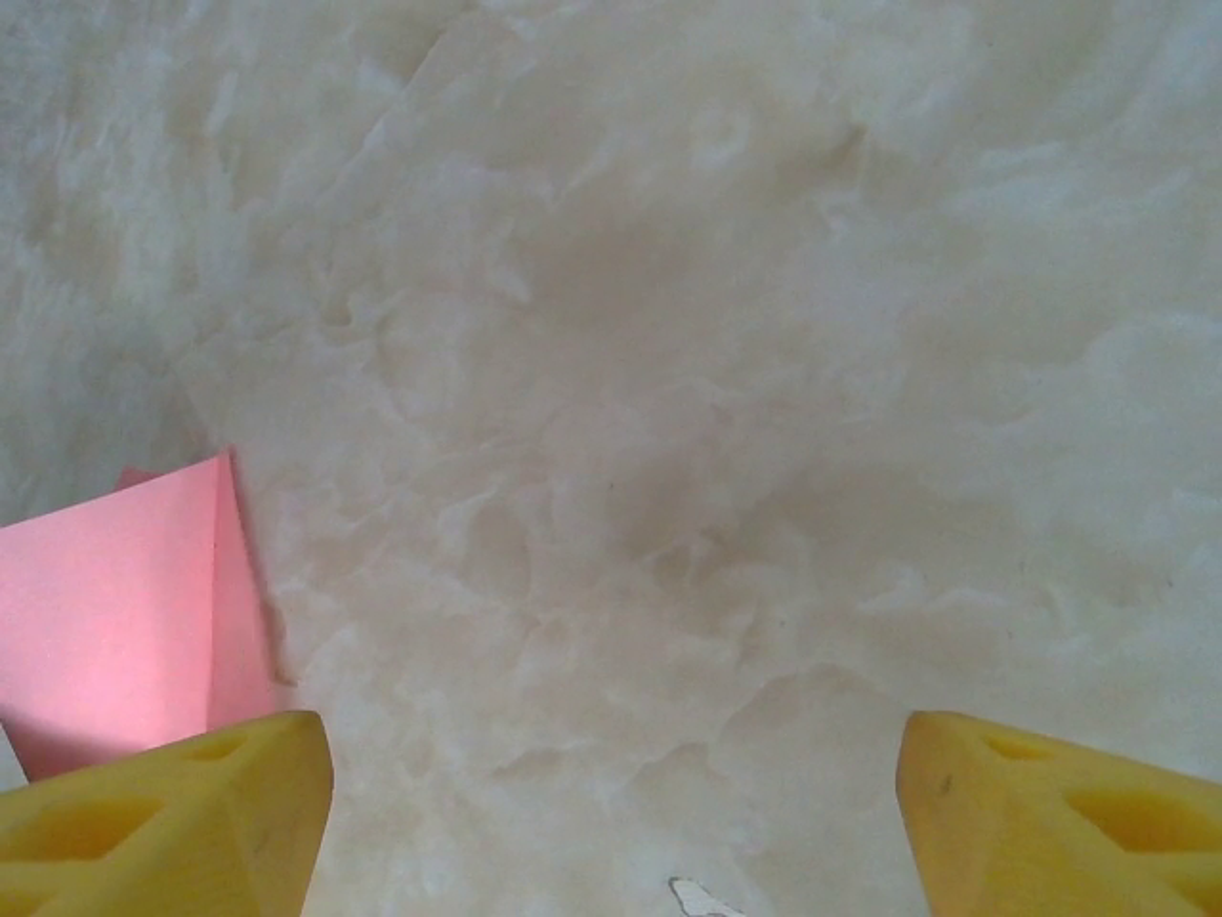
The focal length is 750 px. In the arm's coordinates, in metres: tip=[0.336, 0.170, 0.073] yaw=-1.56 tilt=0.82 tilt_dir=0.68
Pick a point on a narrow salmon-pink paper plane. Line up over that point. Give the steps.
Narrow salmon-pink paper plane: at (134, 631)
Going straight down, the gripper lands at: (794, 689)
Error right in the picture ≈ -0.241 m
Error up in the picture ≈ 0.005 m
Picture right, in the arm's axes = (cos(yaw), sin(yaw)) = (cos(-1.56), sin(-1.56)) = (0.011, -1.000)
Picture up, in the arm's axes = (-sin(yaw), cos(yaw)) = (1.000, 0.011)
Move = error right × picture right + error up × picture up = -0.241 × (0.011, -1.000) + 0.005 × (1.000, 0.011) = (0.002, 0.241) m
Goal = tip + move = (0.336, 0.170) + (0.002, 0.241) = (0.338, 0.411) m
Distance to move = √(0.002² + 0.241²) = 0.241 m
Lined up to begin with (within 0.02 m)? 0.241 ≥ 0.02, so no
